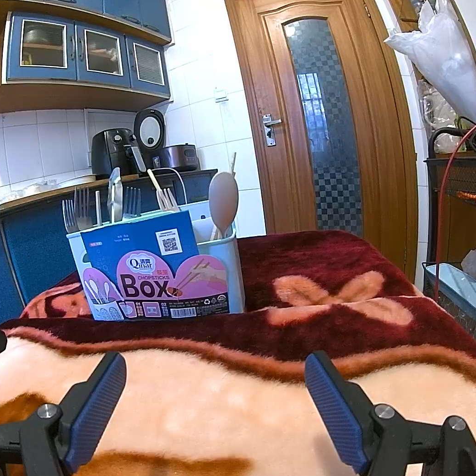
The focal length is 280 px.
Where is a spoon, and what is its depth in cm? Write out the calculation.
Position in the image: (222, 190)
Endpoints: (209, 205), (237, 205)
Apparent size = 237 - 209 = 28 px
Actual size ≈ 2.5 cm
Depth = focal length * actual size / apparent size = 280 * 2.5 / 28 = 25.0 cm
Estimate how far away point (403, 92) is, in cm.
91.4
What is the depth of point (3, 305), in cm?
62.3
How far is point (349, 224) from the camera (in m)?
1.334
